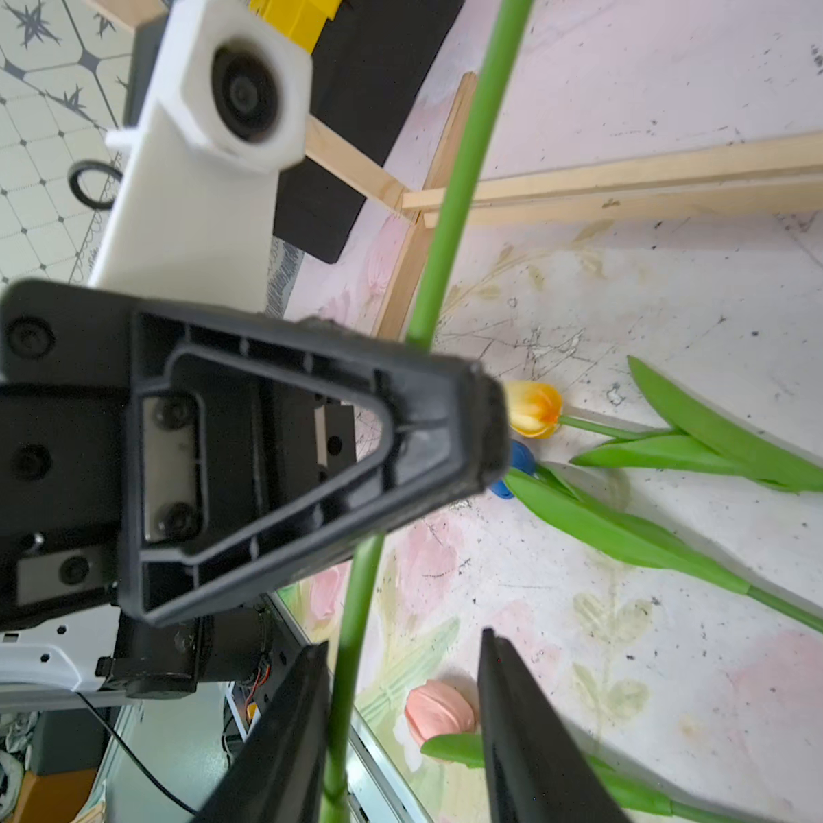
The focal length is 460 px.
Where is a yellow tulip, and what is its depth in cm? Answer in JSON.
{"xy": [535, 404], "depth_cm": 27.7}
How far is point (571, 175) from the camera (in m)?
0.28
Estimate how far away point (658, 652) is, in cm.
22.0
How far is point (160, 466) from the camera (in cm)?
9.9
